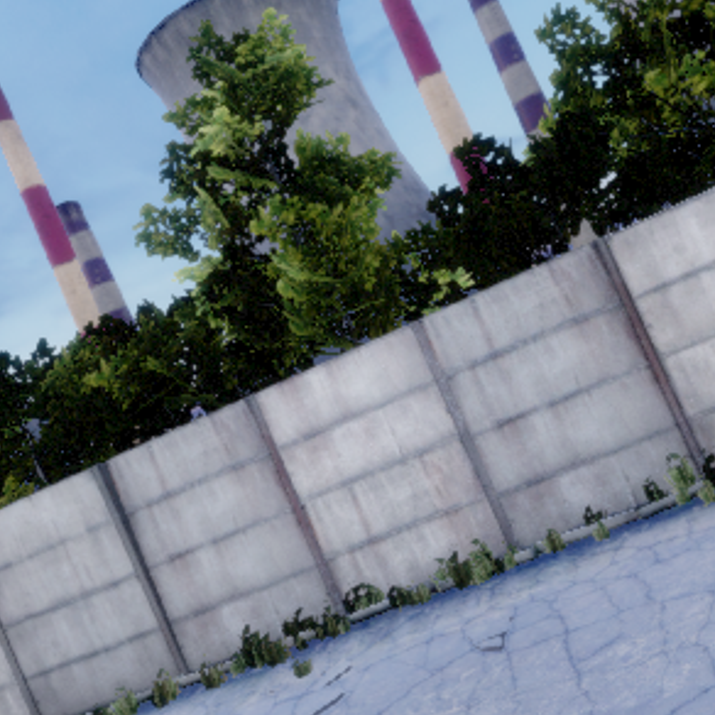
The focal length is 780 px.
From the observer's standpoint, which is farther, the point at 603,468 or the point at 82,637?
the point at 82,637

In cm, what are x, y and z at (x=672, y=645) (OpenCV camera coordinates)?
(292, 263, 718)

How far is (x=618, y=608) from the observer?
27.5ft

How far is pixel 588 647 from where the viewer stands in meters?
7.87

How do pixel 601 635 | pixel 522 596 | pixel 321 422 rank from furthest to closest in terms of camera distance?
1. pixel 321 422
2. pixel 522 596
3. pixel 601 635

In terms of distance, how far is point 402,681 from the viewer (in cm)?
913

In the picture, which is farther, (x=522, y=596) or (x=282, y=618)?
(x=282, y=618)

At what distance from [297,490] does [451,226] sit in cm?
592

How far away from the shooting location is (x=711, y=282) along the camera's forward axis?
10.4 metres

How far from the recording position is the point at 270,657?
11.7m

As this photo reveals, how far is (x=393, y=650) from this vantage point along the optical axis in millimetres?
10205

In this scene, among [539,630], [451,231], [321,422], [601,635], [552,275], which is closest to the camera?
[601,635]

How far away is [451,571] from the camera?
11.1 m

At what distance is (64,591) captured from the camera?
44.3 feet

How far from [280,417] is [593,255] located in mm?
5334

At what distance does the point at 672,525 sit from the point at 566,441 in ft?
6.21

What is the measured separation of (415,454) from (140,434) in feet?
23.1

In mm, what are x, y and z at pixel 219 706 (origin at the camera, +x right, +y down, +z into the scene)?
(-1866, 4778, 11143)

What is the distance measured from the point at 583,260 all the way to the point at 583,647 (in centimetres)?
532

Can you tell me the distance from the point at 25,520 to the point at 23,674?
2677 mm

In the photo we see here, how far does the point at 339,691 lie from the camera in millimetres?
9620

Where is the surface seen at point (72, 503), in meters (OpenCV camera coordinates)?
(-4.65, 2.36, 13.31)

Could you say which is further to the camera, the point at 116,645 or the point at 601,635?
the point at 116,645
